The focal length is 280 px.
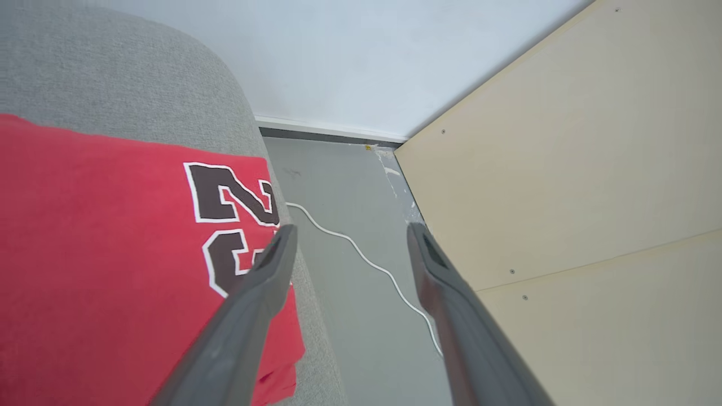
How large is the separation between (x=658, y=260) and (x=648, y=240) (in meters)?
0.042

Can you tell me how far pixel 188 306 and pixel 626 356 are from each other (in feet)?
2.741

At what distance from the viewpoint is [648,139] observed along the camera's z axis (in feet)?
1.674

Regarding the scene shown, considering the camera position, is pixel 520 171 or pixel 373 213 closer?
pixel 520 171

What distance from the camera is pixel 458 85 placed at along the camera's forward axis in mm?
771

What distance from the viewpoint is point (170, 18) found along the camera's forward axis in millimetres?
367

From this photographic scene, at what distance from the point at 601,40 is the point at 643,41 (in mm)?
72

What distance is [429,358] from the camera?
798mm

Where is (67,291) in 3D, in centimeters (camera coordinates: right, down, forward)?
(-12.6, 3.0, 11.4)

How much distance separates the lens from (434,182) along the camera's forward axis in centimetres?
95.7

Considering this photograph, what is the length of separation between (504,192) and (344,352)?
59.5 centimetres

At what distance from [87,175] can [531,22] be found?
0.815 m

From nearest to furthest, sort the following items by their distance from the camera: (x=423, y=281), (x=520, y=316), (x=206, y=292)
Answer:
1. (x=423, y=281)
2. (x=206, y=292)
3. (x=520, y=316)

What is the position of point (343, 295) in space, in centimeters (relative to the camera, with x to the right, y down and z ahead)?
(-4.3, 18.4, 70.9)

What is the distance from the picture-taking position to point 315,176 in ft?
2.636

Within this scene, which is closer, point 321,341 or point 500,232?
point 321,341

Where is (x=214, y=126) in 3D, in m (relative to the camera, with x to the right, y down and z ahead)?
(-0.137, -0.092, 0.259)

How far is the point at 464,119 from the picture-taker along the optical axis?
825 millimetres

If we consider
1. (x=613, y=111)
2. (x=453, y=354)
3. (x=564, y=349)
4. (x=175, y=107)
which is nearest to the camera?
(x=453, y=354)

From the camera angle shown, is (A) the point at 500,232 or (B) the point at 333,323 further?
(A) the point at 500,232

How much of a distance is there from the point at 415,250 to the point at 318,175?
74.1cm

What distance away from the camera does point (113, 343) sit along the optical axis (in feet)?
0.397

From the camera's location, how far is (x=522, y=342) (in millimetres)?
765
